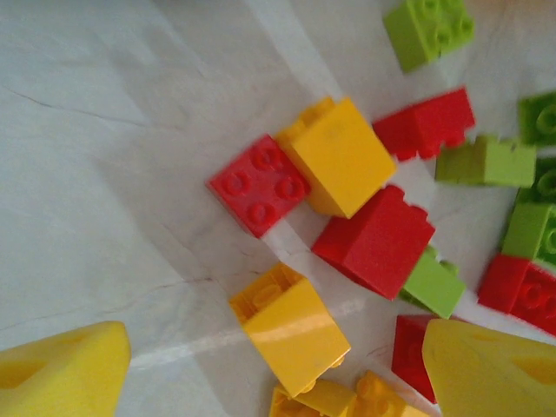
**Question:** So how far is the red brick @ (261, 185) from the yellow brick @ (291, 326)? Answer in a sentence.
**Answer:** My estimate is 6 cm.

**Question:** Find the depth of the red brick @ (261, 185). Tell me briefly.
**Answer:** 14 cm, roughly.

**Question:** Say the depth of the yellow brick @ (291, 326). Answer in a sentence.
**Answer:** Its depth is about 13 cm.

**Question:** If I'm looking through this camera, how far away is pixel (18, 176)? Tell me briefly.
**Answer:** Roughly 13 cm.

**Question:** Could you figure out which of pixel (41, 261) and pixel (238, 331) is farther away? Tell me briefly.
**Answer:** pixel (238, 331)

**Question:** Please report the distance between the lens and pixel (406, 196). Answer in a sentence.
**Answer:** It's roughly 18 cm from the lens.

**Question:** Range to pixel (115, 291)? Tell me briefly.
**Answer:** 14 cm, roughly.

